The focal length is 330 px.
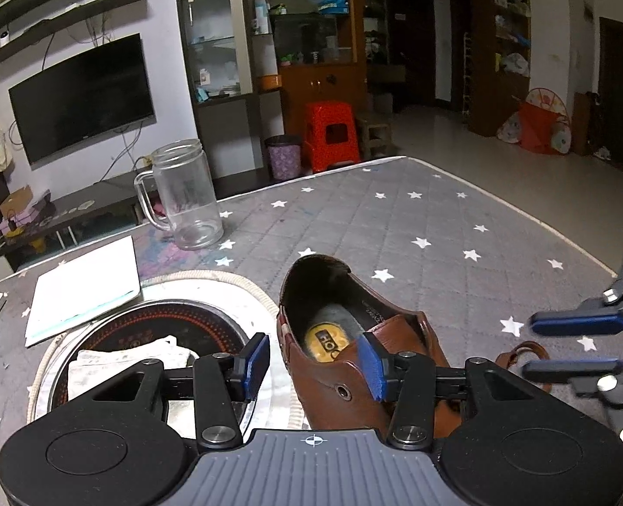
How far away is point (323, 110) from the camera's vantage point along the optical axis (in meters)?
2.085

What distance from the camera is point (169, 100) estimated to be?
6.193 ft

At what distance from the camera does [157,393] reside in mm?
75

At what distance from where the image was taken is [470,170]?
2.394m

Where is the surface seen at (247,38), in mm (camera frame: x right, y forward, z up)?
(-374, 1566, 1252)

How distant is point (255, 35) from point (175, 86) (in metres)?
0.631

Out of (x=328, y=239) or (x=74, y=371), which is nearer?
(x=74, y=371)

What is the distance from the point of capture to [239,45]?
1.578m

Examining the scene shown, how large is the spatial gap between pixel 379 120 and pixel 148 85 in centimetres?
171.1

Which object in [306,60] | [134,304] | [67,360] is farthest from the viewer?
[306,60]

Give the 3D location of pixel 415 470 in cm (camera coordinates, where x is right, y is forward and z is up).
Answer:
(2.0, 4.9, -4.1)

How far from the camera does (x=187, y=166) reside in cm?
37.8

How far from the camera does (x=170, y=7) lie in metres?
1.521

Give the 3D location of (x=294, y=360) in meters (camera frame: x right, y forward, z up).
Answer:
(-0.011, 0.196, -0.067)

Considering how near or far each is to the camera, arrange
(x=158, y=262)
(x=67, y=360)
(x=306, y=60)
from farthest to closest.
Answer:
1. (x=306, y=60)
2. (x=158, y=262)
3. (x=67, y=360)

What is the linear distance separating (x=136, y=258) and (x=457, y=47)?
490.5 centimetres

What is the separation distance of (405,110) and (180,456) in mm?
4802

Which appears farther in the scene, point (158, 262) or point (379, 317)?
point (158, 262)

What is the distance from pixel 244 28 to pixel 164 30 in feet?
2.009

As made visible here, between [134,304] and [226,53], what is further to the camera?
[226,53]

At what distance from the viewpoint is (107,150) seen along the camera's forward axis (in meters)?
1.864

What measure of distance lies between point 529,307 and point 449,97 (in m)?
4.887

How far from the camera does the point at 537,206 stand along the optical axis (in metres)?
1.881
